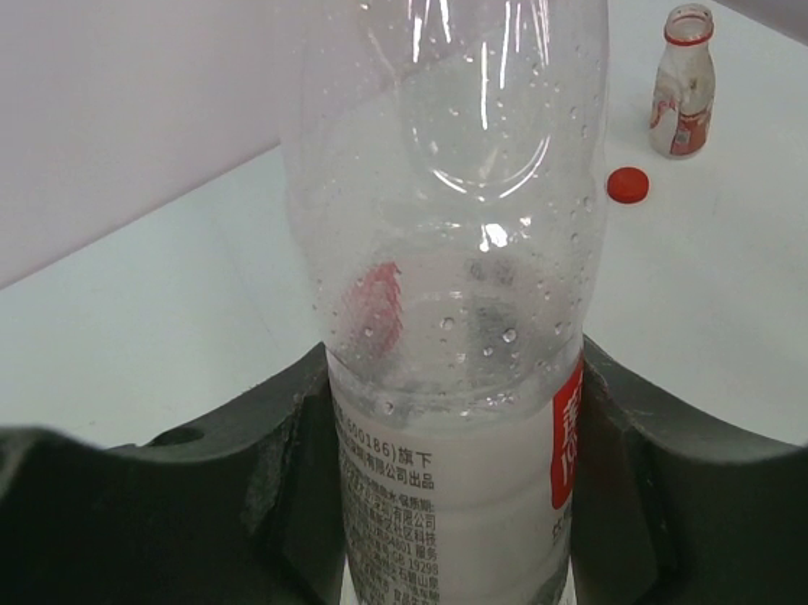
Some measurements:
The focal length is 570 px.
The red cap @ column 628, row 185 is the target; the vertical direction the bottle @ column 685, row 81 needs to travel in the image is down.
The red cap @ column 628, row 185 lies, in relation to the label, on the right side of it in the image.
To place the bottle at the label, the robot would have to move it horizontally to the left in the image.
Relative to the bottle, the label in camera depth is closer.
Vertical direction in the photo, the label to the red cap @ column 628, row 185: up.
